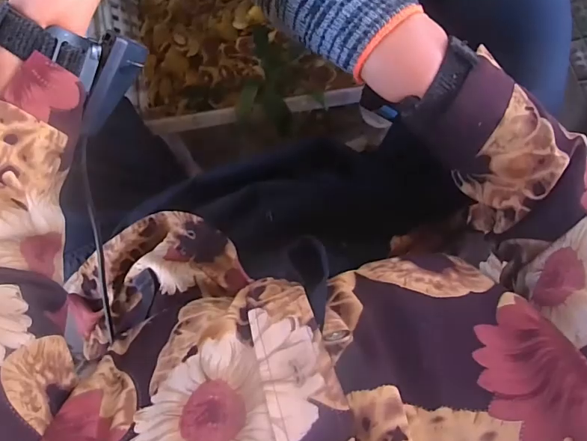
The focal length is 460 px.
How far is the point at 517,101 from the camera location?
26.6cm

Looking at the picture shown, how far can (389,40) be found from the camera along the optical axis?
257mm

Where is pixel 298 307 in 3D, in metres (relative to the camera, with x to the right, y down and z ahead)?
(0.004, 0.046, 0.242)

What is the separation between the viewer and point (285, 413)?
0.655ft

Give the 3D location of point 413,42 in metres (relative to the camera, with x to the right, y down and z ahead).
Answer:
(0.077, -0.099, 0.256)

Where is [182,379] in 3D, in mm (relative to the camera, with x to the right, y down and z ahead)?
(-51, 83, 224)

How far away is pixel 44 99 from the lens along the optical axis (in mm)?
212

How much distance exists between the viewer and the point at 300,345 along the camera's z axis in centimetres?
22.7

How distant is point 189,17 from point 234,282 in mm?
453

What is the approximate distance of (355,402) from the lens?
19.5cm

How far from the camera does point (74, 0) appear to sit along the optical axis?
0.657 ft

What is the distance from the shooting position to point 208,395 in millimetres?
206

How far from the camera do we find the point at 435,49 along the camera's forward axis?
0.26 metres

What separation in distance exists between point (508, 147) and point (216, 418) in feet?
0.73
